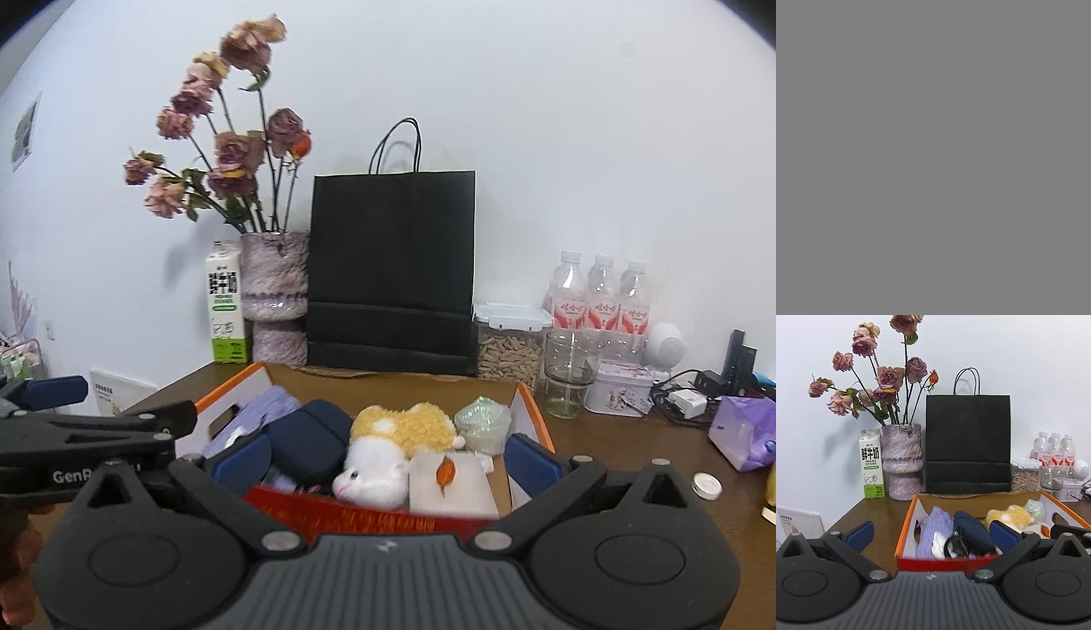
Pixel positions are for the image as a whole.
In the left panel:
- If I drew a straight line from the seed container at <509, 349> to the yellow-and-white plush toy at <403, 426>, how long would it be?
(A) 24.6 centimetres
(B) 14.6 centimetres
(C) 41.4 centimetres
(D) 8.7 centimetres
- A
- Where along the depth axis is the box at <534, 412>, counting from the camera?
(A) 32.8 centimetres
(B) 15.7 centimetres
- A
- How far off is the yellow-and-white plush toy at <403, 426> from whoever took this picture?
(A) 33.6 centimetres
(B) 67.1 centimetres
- A
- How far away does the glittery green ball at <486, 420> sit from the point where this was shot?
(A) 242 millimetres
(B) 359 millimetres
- B
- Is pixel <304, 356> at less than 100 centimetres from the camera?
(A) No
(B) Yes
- B
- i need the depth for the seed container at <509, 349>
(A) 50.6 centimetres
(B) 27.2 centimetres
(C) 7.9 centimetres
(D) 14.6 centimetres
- A
